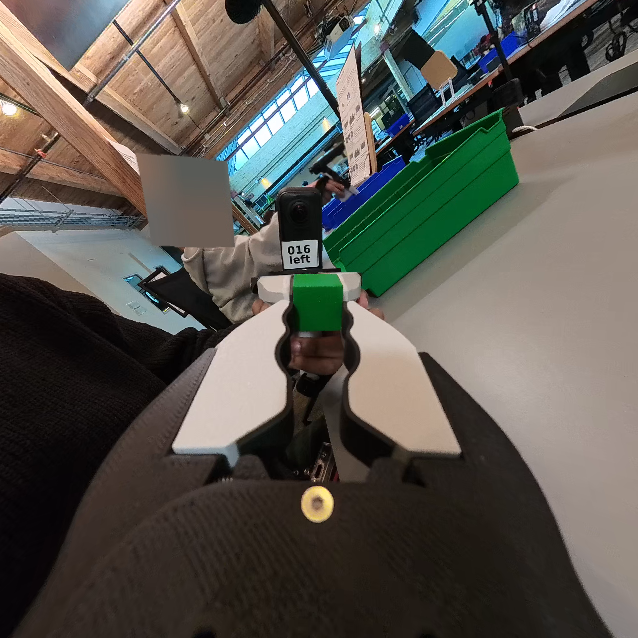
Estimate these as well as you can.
Given the spot at x=198, y=367 and the spot at x=496, y=275, return the one closer to the camera.

The spot at x=198, y=367.

Given the spot at x=13, y=401 and the spot at x=87, y=542, return the one farther from the camera.

The spot at x=13, y=401.

In this picture, how far from the camera is the spot at x=331, y=415?

0.297 m.

I want to know how far the spot at x=619, y=237 is from the camera.

0.216 m.

What's the depth of the spot at x=204, y=294 in this frame?

1.288 m.

